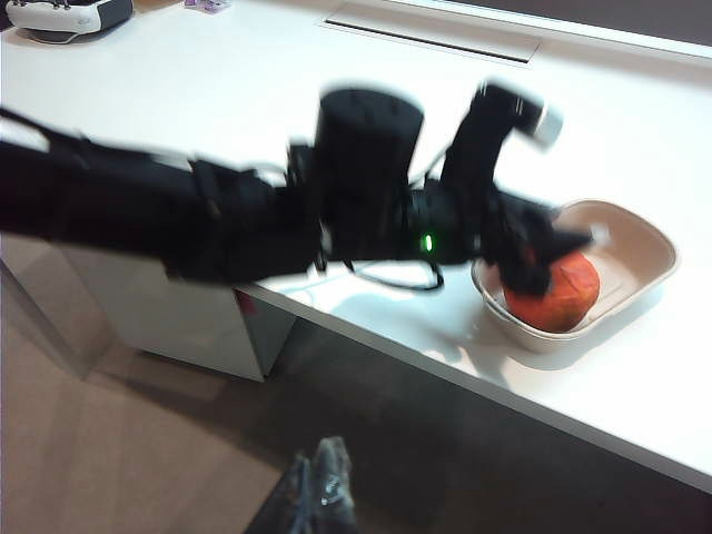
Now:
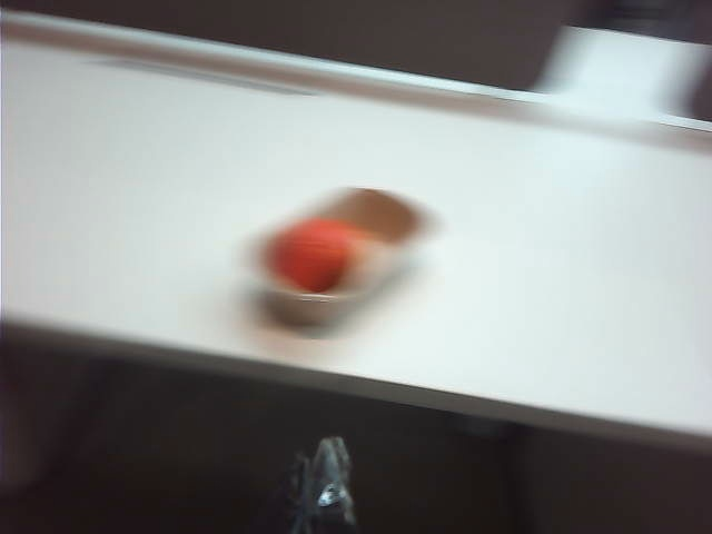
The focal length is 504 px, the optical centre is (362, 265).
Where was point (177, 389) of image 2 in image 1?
hidden
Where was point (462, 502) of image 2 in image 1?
[633, 504]
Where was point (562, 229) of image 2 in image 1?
out of view
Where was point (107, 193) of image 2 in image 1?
hidden
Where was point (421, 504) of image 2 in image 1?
[587, 493]
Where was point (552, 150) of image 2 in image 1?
out of view
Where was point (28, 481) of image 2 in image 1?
[247, 378]
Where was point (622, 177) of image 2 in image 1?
out of view
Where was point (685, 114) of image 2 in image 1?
out of view
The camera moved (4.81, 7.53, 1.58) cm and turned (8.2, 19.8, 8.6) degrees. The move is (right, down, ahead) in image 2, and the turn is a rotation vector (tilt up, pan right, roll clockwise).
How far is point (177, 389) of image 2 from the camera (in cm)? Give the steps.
In image 1: hidden, so can't triangulate
Depth ≈ 120.9 cm
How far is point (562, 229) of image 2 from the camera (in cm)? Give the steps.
In image 1: out of view, so can't triangulate
Depth ≈ 60.4 cm
